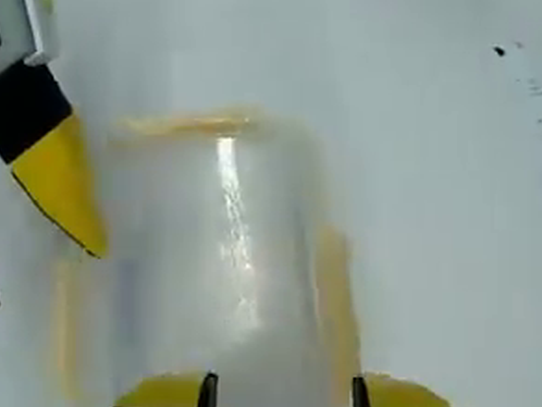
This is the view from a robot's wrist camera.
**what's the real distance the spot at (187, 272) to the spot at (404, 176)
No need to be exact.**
15 centimeters.

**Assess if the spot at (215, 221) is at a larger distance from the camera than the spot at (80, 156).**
Yes.

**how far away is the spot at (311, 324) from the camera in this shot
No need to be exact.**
21 centimeters.

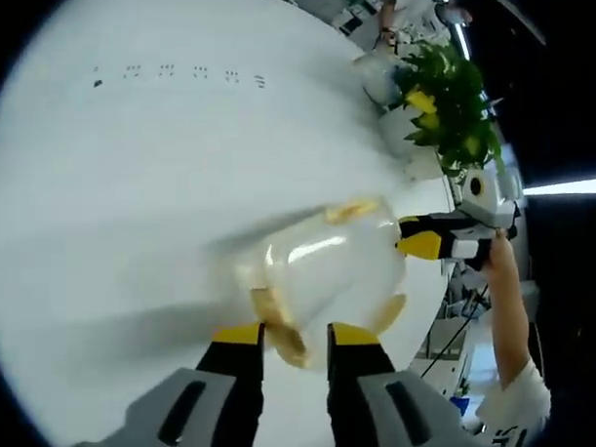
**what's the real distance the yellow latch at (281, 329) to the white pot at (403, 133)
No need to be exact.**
48 centimeters.

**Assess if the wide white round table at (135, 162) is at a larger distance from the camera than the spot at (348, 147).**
No.

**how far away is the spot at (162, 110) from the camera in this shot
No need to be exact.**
15 centimeters.

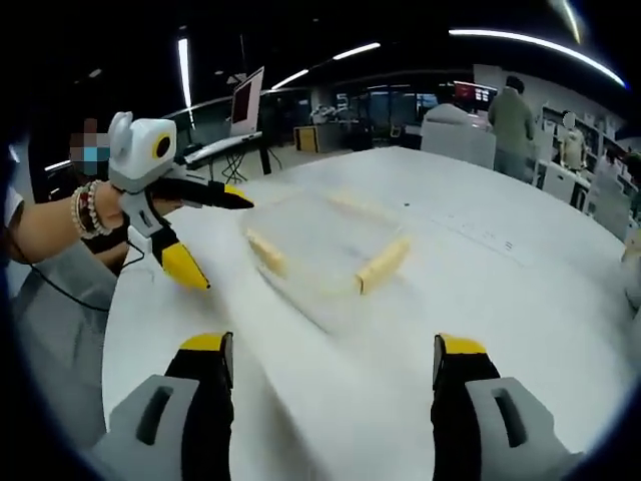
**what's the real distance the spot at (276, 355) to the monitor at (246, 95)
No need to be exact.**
85 centimeters.

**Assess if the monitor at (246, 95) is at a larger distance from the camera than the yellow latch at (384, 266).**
Yes.

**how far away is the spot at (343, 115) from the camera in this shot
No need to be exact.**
492 centimeters.

